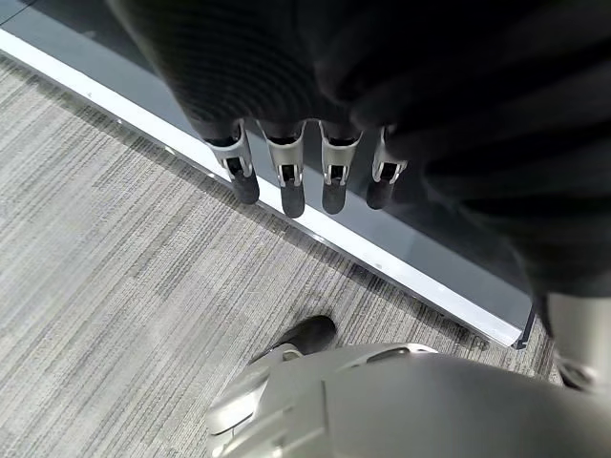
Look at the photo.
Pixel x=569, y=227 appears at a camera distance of 6.0 cm.
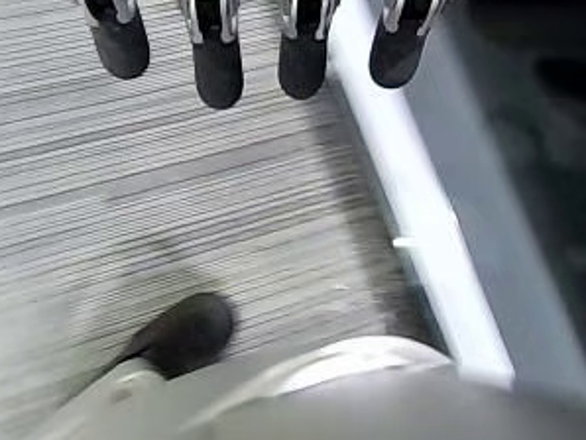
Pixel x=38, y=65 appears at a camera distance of 55.2 cm.
